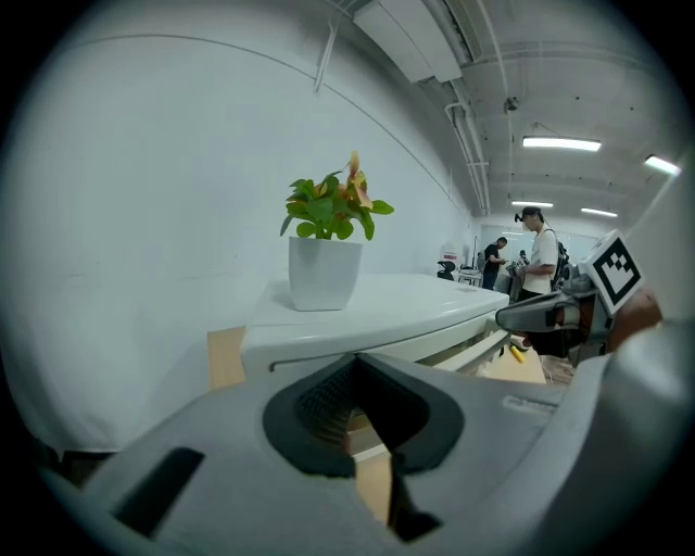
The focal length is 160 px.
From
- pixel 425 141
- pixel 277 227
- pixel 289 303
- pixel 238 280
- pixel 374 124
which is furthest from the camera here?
pixel 425 141

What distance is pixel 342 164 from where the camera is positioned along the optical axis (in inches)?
34.81

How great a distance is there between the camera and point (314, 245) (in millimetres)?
131

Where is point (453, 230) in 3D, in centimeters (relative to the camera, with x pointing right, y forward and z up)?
(187.5, 274.2, 83.6)

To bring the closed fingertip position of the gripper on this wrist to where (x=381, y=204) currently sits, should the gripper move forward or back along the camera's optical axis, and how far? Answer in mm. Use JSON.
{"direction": "forward", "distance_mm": 57}

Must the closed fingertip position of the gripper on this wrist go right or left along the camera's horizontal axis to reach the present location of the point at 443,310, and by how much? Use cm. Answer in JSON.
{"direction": "right", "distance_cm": 9.8}

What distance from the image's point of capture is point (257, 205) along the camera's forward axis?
619mm

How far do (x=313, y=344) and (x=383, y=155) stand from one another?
1.456m

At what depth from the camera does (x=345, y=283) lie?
0.499ft

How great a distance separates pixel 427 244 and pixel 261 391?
2133 mm

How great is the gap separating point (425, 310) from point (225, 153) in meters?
0.857

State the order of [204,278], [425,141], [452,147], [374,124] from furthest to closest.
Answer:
1. [452,147]
2. [425,141]
3. [374,124]
4. [204,278]

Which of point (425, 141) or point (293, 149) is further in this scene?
point (425, 141)

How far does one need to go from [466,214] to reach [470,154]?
200.9 cm

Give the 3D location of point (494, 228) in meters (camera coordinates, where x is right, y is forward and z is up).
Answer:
(4.579, 4.239, 1.517)

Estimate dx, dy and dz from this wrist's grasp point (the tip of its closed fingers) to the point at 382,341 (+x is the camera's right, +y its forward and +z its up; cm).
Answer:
(1.7, 2.3, -0.3)

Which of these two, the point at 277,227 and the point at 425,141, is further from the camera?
the point at 425,141

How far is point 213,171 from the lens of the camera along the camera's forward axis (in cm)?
46.2

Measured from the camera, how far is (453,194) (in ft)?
8.399

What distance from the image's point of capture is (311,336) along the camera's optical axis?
0.109 metres

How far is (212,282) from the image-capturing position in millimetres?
537

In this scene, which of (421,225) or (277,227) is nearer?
(277,227)

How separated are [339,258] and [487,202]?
206.18 inches

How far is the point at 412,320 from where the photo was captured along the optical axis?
0.147m

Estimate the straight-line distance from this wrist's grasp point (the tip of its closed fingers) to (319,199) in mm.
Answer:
121

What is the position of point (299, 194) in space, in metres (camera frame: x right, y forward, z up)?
(-0.050, 0.138, 0.074)

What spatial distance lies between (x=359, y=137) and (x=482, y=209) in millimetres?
4947
